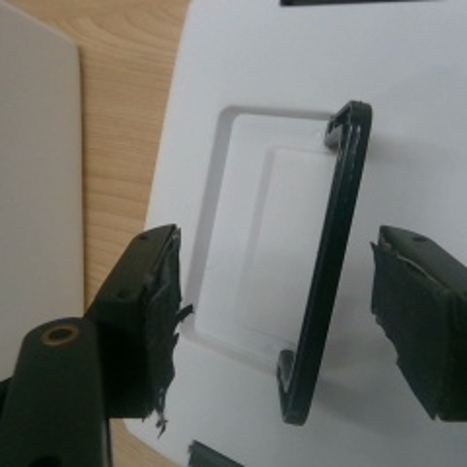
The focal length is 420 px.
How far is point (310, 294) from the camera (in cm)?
13.8
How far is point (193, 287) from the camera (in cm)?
20.2
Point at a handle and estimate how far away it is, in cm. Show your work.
Position in the image: (329, 263)
Endpoints: (287, 423), (354, 101)
Apparent size = sqrt((354 - 287)^2 + (423 - 101)^2) = 329 px
True size: about 10.4 cm
Distance from the camera = focal length * true size / apparent size = 420 * 10.4 / 329 = 13.3 cm
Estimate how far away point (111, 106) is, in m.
0.26
